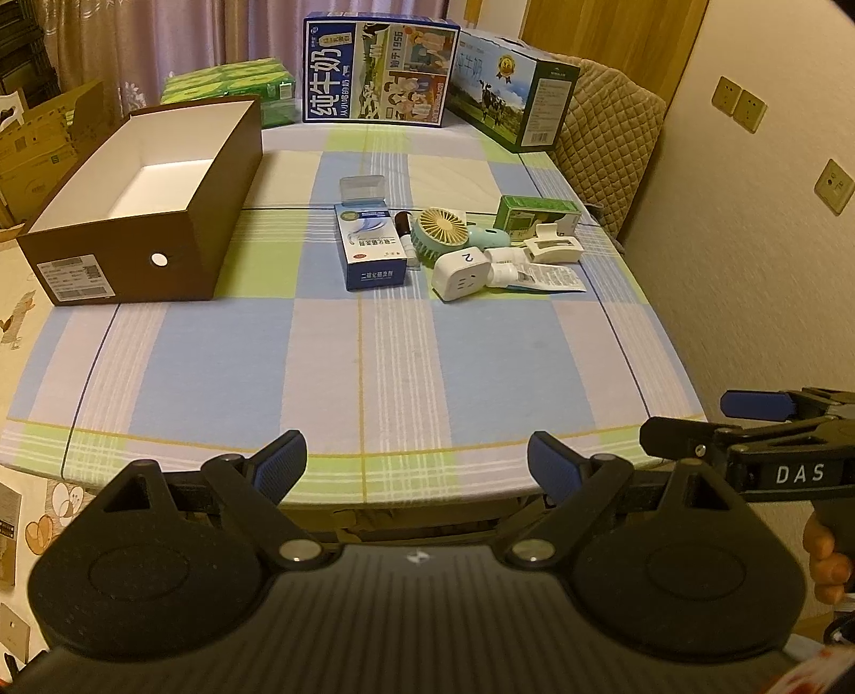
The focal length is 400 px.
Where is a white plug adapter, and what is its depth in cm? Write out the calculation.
Location: (460, 267)
Edge pixels: (431, 282), (491, 265)
Span in pixels = sqrt((491 - 431)^2 + (282 - 265)^2) = 62 px
Physical span ≈ 6.8 cm
Distance from the camera = focal length * physical span / span in pixels = 400 * 6.8 / 62 = 43.9 cm
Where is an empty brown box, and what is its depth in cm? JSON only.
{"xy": [155, 214], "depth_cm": 29.5}
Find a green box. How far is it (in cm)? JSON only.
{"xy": [537, 214], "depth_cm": 49.8}
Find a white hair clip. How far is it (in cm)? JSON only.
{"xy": [553, 249], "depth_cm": 48.5}
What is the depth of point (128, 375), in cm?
31.4
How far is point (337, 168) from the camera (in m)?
0.588
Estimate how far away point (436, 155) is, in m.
0.658
